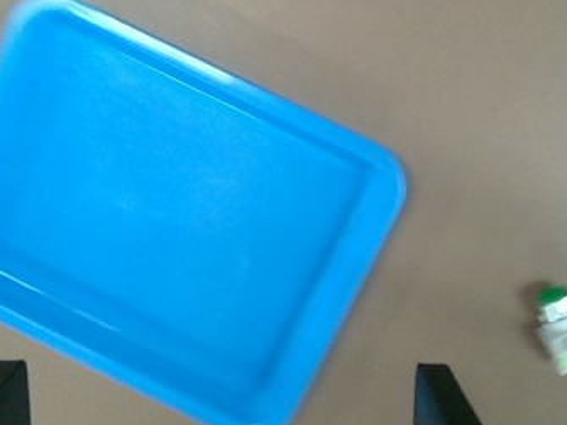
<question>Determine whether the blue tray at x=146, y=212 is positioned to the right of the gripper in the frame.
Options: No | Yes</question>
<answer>No</answer>
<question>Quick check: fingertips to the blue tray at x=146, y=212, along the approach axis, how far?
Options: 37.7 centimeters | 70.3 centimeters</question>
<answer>37.7 centimeters</answer>
